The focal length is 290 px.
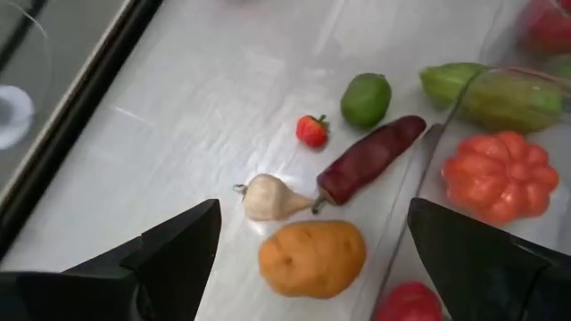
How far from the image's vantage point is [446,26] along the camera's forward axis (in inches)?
12.38

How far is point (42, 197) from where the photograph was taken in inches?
12.46

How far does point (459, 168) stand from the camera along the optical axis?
0.755ft

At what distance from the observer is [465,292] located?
0.08 m

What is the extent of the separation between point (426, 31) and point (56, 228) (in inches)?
17.96

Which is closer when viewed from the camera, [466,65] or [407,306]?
[407,306]

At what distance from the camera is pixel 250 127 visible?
1.024 feet

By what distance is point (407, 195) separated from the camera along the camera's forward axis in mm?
284

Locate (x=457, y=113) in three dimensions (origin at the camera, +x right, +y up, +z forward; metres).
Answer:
(0.169, 0.050, 0.288)

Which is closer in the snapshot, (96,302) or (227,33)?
(96,302)

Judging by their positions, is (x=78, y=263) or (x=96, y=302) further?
(x=78, y=263)

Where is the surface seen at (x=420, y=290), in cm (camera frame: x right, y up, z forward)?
(10.3, -9.9, 22.3)

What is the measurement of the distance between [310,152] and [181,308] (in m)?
0.23

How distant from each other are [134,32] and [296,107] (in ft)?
0.71

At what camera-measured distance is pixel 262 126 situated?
1.020 feet

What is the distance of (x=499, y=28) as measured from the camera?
309mm

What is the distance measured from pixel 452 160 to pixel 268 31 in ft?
0.78
